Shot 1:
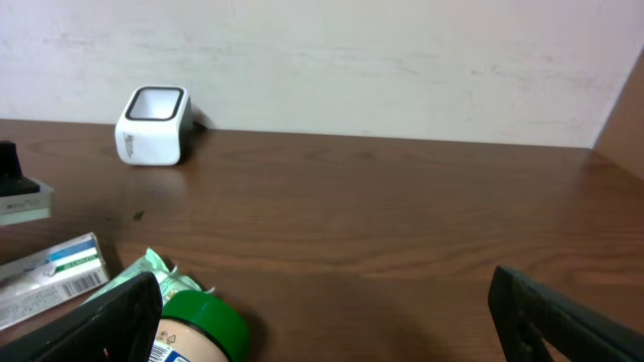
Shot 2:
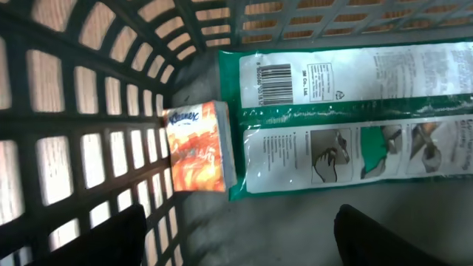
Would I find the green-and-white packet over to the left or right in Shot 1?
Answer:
Left.
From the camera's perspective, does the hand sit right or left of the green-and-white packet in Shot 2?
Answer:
Left.
